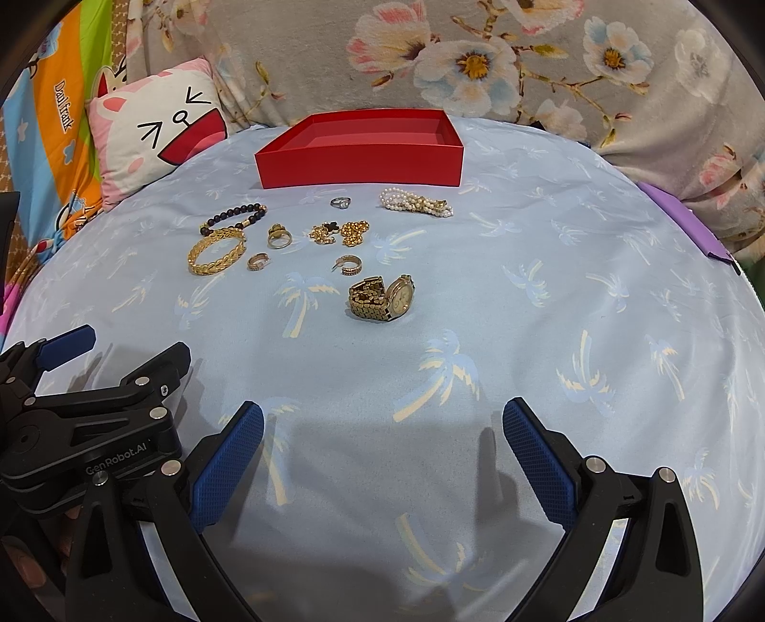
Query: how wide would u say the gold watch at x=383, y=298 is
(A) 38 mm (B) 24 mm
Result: (A) 38 mm
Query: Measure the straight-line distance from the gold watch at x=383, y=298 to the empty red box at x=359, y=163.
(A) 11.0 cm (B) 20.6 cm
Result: (B) 20.6 cm
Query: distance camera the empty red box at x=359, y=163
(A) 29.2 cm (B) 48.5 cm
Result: (A) 29.2 cm
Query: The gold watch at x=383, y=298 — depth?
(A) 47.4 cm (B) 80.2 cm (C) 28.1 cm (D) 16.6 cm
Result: (D) 16.6 cm
